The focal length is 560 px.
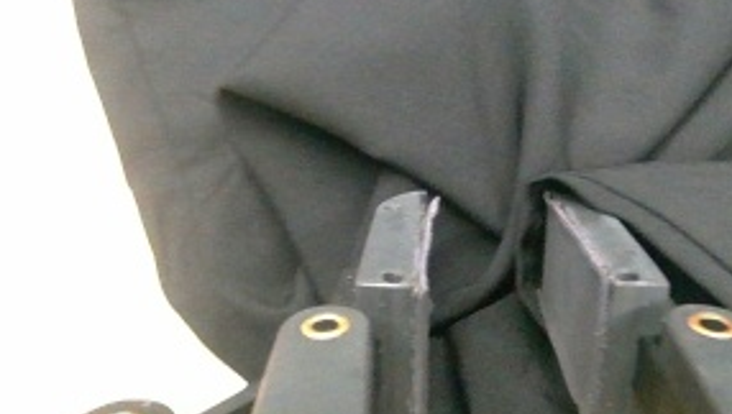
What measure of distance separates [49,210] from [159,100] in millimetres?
42

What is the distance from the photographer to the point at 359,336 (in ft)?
0.225

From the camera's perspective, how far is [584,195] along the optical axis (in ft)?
0.309

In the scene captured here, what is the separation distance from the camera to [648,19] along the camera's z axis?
137 millimetres

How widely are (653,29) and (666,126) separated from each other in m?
0.031

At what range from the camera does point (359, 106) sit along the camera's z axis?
4.72 inches

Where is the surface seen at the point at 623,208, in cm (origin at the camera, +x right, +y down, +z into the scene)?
(4.4, 0.0, 9.1)

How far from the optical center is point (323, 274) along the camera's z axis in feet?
0.405

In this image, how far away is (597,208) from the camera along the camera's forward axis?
0.302 ft

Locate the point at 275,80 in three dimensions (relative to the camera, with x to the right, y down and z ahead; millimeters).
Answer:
(-19, -28, 124)

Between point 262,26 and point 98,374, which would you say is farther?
point 262,26

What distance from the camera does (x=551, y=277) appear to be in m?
0.094

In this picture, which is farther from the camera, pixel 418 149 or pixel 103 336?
pixel 103 336

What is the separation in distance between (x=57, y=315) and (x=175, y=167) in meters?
0.046

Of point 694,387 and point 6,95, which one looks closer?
point 694,387

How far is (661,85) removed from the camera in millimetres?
124

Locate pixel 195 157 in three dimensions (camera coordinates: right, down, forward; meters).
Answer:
(-0.045, -0.013, 0.154)

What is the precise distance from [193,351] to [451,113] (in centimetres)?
7.8

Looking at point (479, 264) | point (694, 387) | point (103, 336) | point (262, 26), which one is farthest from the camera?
point (262, 26)

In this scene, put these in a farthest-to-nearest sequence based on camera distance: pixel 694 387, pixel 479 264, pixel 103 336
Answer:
1. pixel 103 336
2. pixel 479 264
3. pixel 694 387

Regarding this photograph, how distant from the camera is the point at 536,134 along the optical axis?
0.112 meters

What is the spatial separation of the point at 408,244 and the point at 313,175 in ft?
0.169

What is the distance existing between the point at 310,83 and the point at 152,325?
2.79 inches
